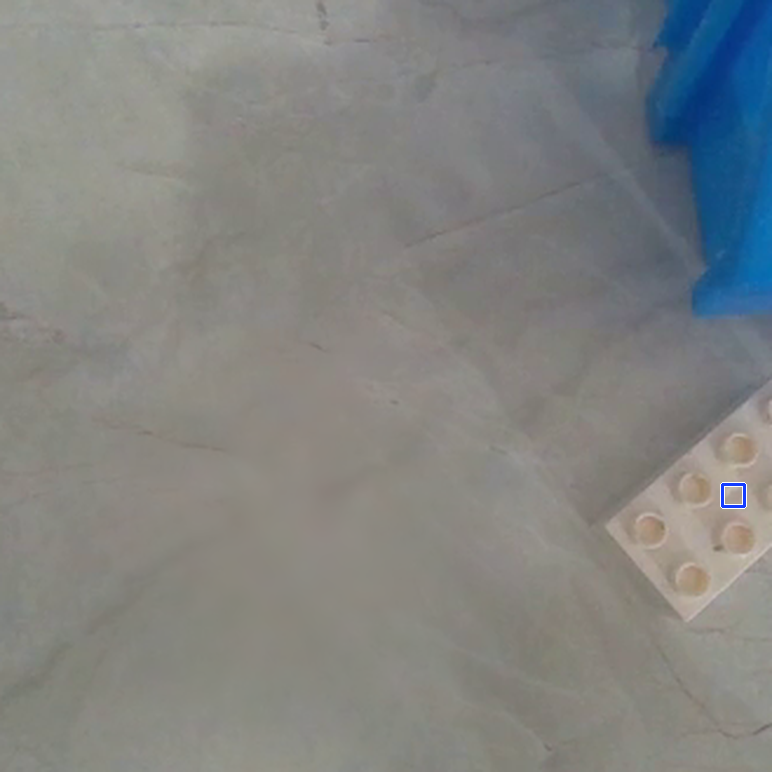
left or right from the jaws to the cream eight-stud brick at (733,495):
right
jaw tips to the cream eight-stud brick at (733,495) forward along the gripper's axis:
0.127 m
